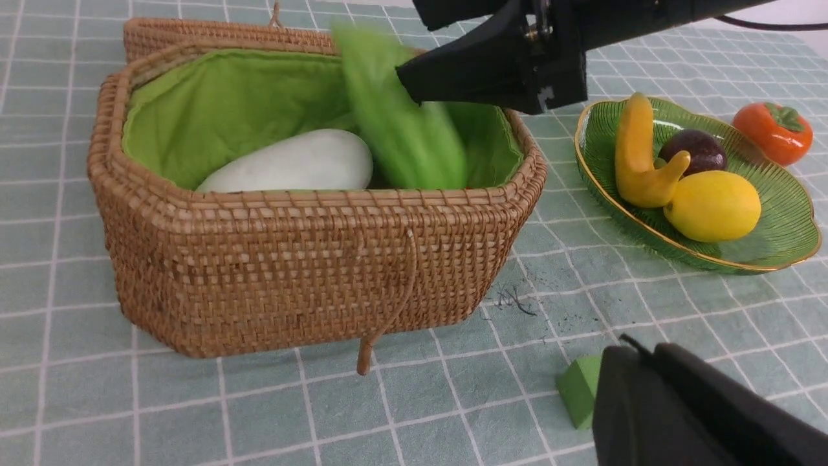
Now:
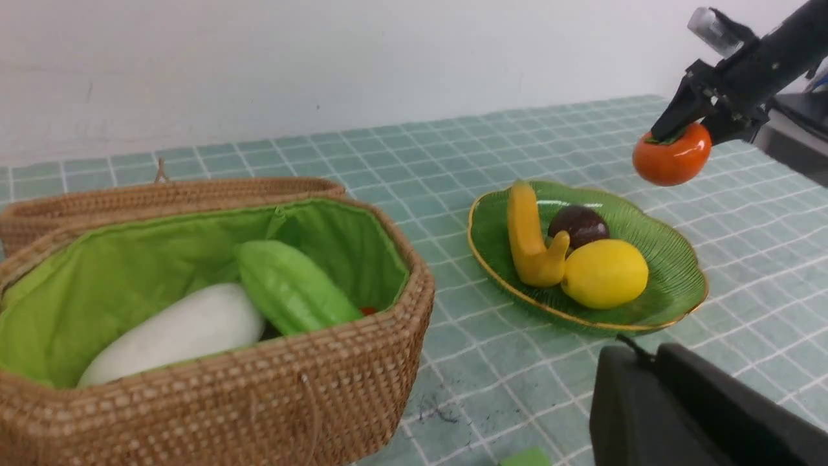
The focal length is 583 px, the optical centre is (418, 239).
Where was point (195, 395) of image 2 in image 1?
[308, 224]
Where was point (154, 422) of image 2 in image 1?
[266, 241]
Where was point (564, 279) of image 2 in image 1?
[669, 204]
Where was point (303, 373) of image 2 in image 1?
[409, 228]
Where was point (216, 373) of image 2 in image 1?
[330, 208]
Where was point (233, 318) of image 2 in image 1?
[341, 164]
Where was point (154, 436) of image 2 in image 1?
[263, 254]
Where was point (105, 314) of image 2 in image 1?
[216, 140]
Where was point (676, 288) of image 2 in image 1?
[782, 238]
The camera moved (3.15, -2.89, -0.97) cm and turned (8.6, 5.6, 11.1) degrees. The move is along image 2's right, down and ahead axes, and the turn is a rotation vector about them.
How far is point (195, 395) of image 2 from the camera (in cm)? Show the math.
In image 1: (308, 224)
Lens distortion: small
Corrected for the turn = (308, 224) rotated by (-8.6, -5.6, -11.1) degrees = (254, 340)
Parallax in x = 254 - 195 = 59 px
Pixels from centre = 254 - 418 = -164 px
Depth = (focal length · move right - pixels from centre · move ahead) / parallax = (583 · 3.15 - (-164) · (-0.97)) / 59 = (1836.45 - 159.08) / 59 = 1677.37 / 59 = 28.4 cm
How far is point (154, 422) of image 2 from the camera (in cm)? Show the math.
In image 1: (266, 241)
Lens distortion: small
Corrected for the turn = (266, 241) rotated by (-8.6, -5.6, -11.1) degrees = (213, 367)
Parallax in x = 213 - 154 = 59 px
Pixels from centre = 213 - 418 = -205 px
Depth = (focal length · move right - pixels from centre · move ahead) / parallax = (583 · 3.15 - (-205) · (-0.97)) / 59 = (1836.45 - 198.85) / 59 = 1637.6 / 59 = 27.8 cm
